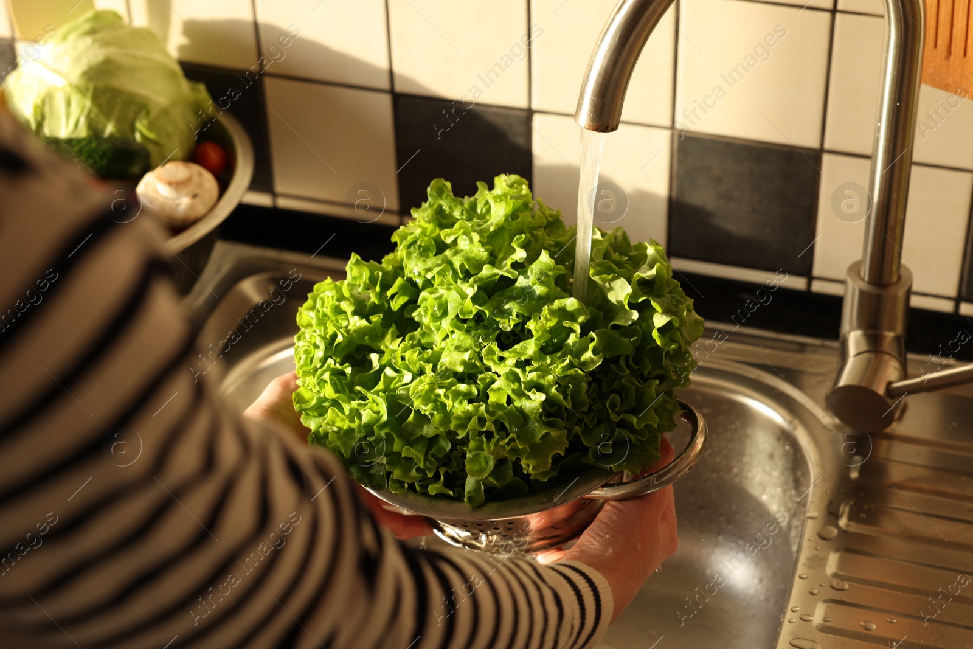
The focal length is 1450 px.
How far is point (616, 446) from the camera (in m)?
0.832
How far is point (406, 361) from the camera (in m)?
0.837
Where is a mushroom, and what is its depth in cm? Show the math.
Position in the image: (178, 193)
Endpoints: (135, 191), (219, 194)
Size in pixels = √((219 - 135)² + (194 - 191)²) = 84 px
Actual size ≈ 6.3 cm
Depth = focal length × actual size / size in pixels = 1450 × 6.3 / 84 = 108.8 cm
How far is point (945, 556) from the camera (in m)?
0.949
